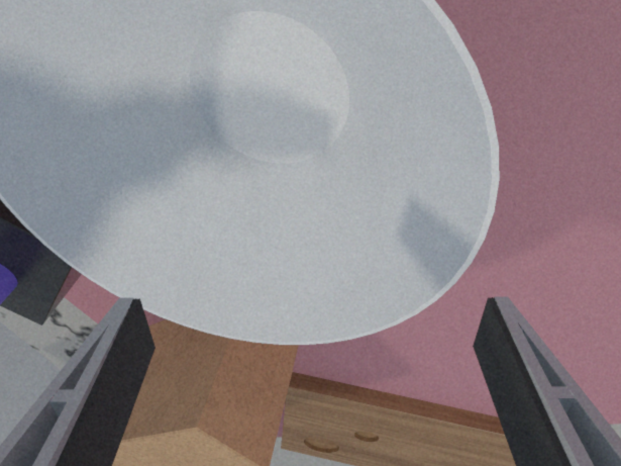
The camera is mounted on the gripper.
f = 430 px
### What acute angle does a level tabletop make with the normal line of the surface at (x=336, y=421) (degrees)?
90

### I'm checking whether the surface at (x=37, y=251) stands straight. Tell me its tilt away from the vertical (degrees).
90

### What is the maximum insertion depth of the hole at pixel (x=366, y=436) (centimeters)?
0.3

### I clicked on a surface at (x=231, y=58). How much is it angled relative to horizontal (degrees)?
0

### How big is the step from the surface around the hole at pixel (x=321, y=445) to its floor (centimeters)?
0.3

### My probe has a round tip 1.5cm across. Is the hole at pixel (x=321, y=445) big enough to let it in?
Yep.

